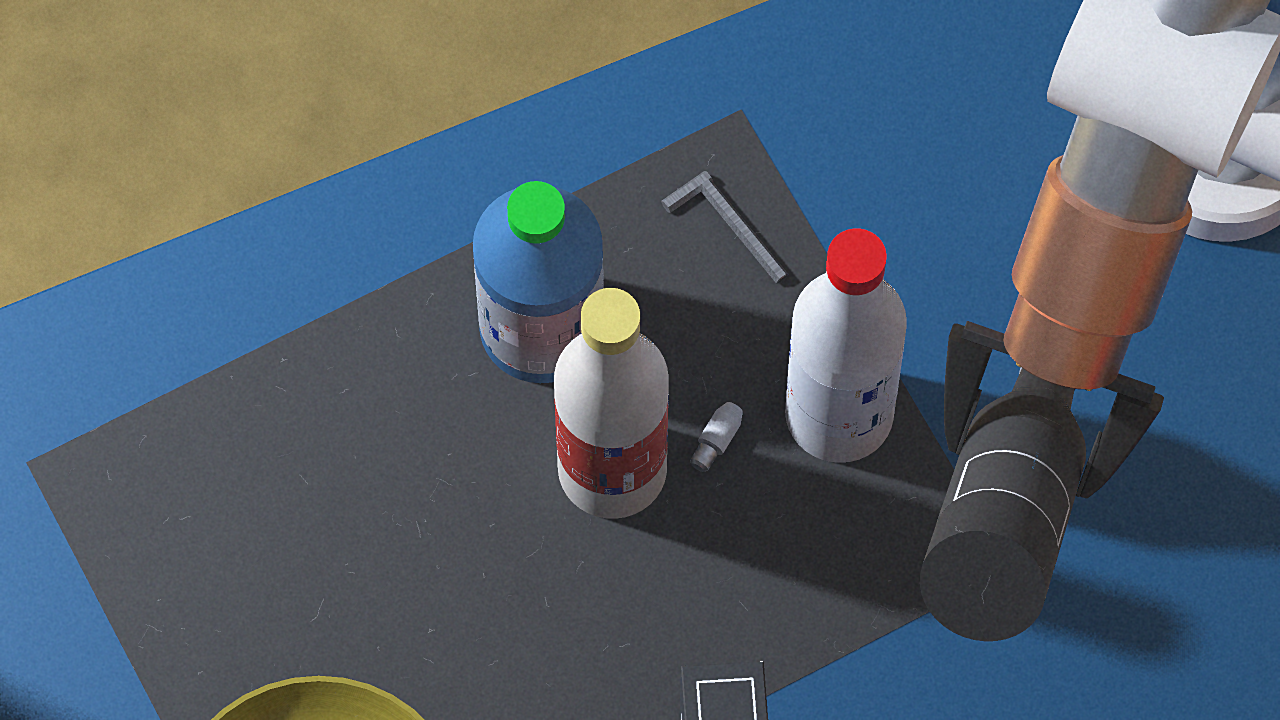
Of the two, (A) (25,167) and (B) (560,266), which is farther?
(A) (25,167)

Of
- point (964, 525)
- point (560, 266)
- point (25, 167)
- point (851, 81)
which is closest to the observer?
point (964, 525)

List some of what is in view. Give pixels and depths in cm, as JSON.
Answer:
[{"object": "bottle", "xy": [1005, 513], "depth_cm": 235.0}]

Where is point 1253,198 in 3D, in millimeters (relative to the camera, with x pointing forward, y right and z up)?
(2752, 339, 89)

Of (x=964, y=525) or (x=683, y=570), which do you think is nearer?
(x=964, y=525)

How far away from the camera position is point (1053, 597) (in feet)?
8.884

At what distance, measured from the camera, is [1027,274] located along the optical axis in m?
2.372

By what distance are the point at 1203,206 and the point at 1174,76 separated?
1.533ft

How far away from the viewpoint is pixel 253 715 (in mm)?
2657

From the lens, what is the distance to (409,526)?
2.721m

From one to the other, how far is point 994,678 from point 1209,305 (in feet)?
0.819

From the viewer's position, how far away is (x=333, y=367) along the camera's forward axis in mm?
2754

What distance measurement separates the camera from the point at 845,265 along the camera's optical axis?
2527mm

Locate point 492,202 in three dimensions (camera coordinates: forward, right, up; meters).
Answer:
(2.659, -0.079, 0.084)

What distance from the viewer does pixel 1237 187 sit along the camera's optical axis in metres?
2.755

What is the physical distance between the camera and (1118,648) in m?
2.698

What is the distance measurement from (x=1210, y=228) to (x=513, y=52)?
3.370 feet

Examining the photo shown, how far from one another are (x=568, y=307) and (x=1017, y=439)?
33.4 cm
